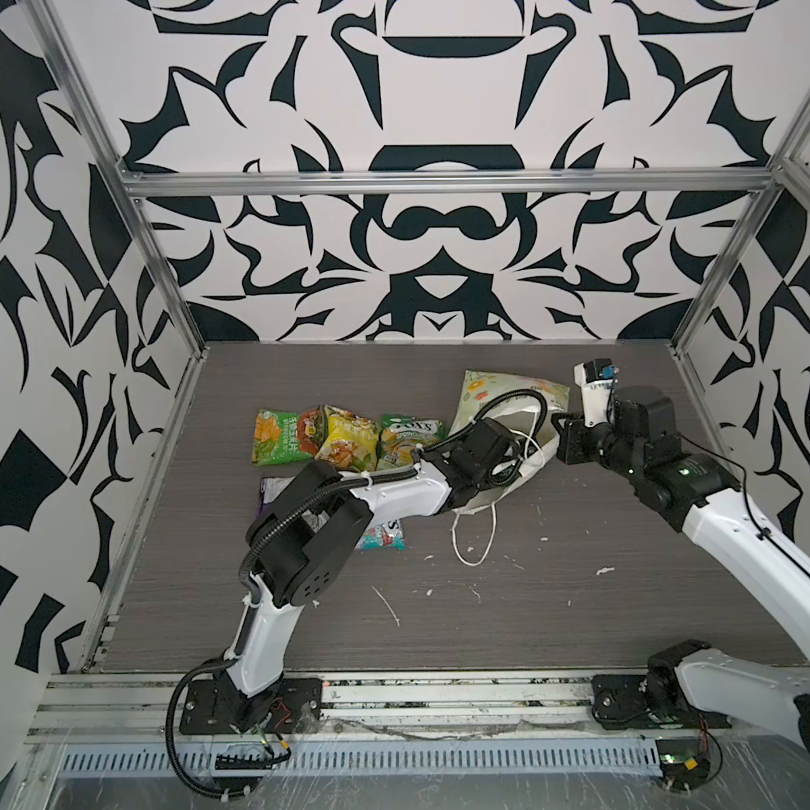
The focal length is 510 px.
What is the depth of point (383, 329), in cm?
125.4
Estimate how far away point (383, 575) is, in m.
0.889
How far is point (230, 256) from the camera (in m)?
1.095
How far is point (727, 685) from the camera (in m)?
0.571
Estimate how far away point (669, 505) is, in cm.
56.2
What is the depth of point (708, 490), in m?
0.542
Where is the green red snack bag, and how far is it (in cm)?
(280, 437), 102.1 cm
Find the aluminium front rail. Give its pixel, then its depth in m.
(761, 707), 0.523 m
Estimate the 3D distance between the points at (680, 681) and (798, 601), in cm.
26.0
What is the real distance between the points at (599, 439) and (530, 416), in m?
0.130
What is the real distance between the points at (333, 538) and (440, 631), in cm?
41.3
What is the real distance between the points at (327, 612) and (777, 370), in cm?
92.3
